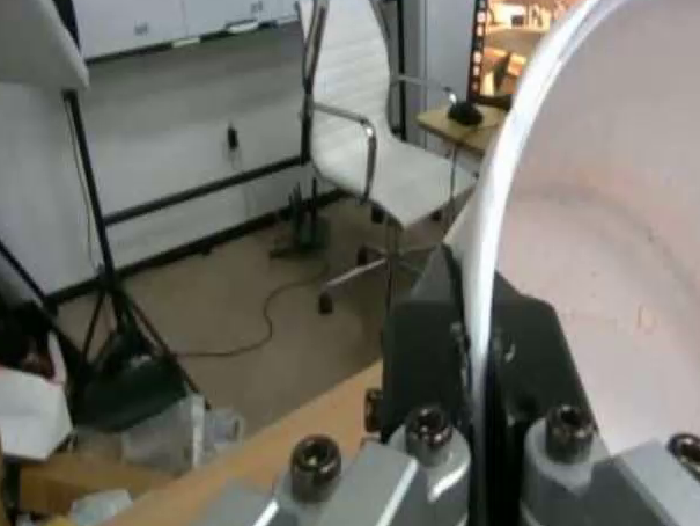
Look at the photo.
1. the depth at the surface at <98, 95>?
260.1 centimeters
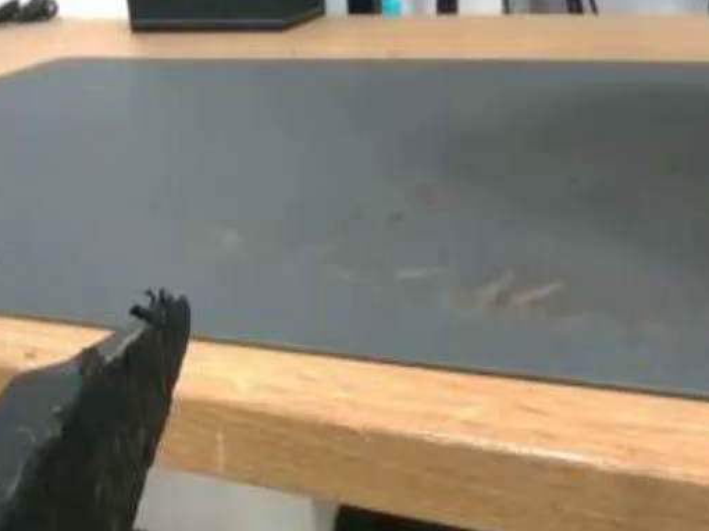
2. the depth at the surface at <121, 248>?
30.3 centimeters
